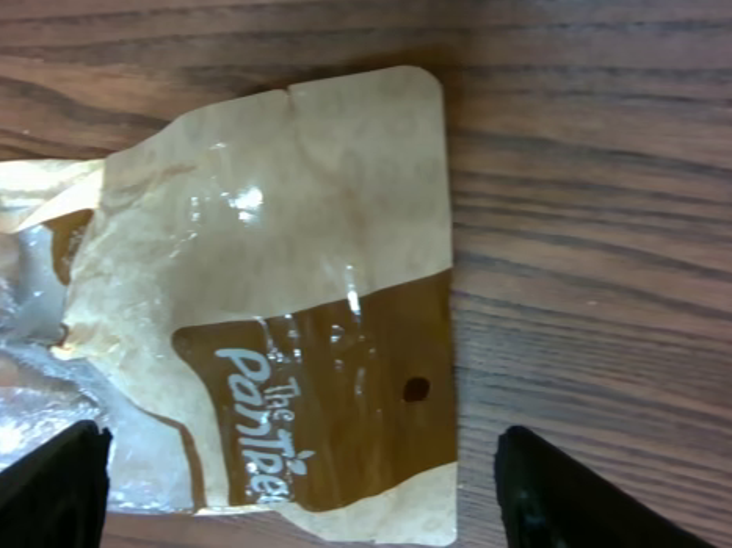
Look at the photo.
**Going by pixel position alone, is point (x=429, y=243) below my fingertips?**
No.

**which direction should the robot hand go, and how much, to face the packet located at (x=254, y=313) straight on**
1.3 cm to the left; 1.7 cm up.

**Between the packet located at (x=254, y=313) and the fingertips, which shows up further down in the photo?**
The fingertips.

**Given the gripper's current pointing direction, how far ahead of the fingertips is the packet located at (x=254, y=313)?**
2.2 cm.

